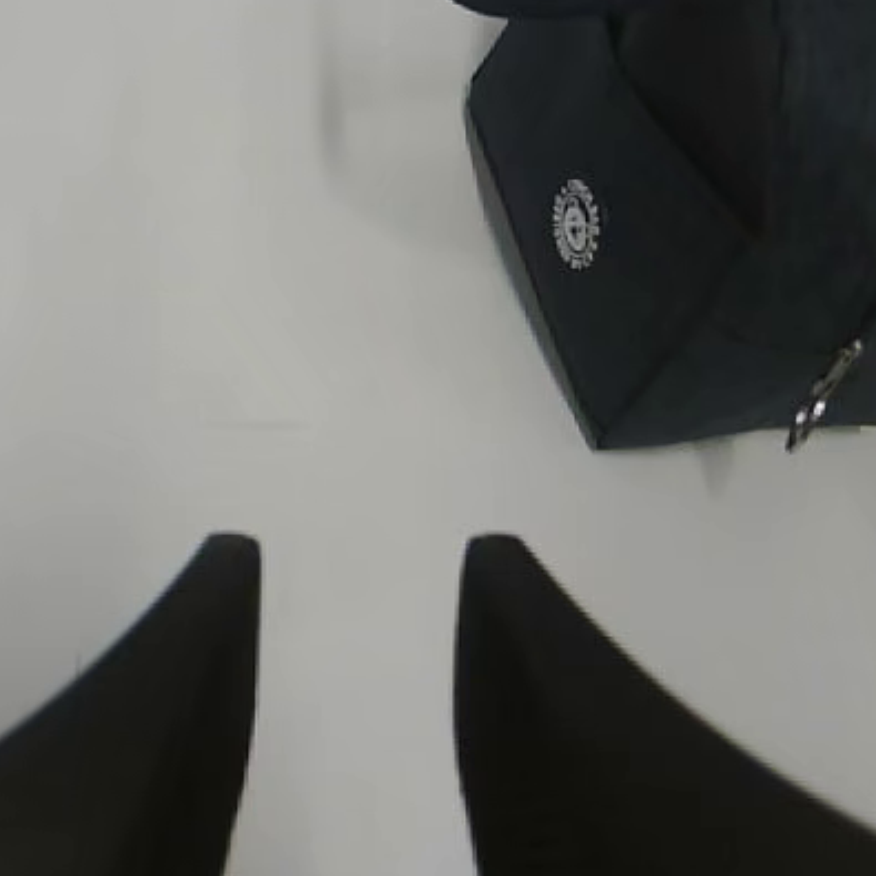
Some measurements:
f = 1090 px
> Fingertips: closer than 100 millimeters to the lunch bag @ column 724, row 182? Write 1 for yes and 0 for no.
0
